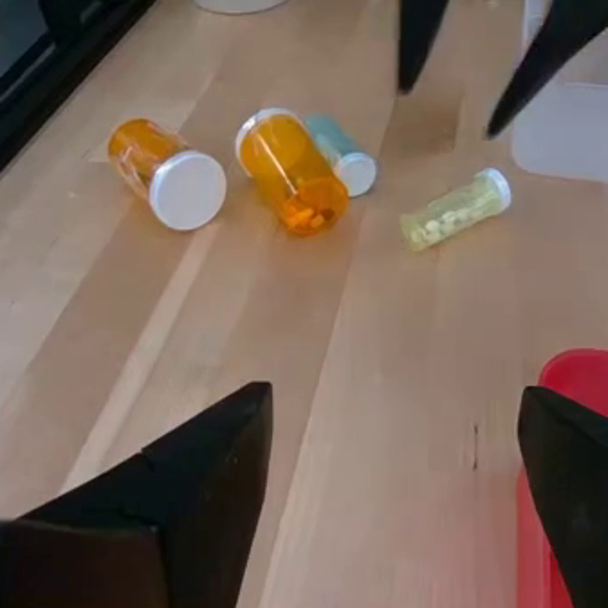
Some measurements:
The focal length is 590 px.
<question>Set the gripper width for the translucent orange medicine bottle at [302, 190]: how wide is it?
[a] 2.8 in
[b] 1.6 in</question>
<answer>[b] 1.6 in</answer>
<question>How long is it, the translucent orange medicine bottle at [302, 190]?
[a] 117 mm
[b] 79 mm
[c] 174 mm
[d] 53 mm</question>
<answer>[b] 79 mm</answer>
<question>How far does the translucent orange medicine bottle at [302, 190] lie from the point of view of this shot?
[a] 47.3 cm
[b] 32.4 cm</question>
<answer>[b] 32.4 cm</answer>
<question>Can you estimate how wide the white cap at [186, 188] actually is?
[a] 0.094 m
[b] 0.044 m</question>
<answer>[b] 0.044 m</answer>
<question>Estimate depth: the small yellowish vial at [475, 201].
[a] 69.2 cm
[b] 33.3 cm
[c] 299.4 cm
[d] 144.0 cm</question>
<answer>[b] 33.3 cm</answer>
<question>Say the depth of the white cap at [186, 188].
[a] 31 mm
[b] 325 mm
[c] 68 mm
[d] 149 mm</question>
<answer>[b] 325 mm</answer>
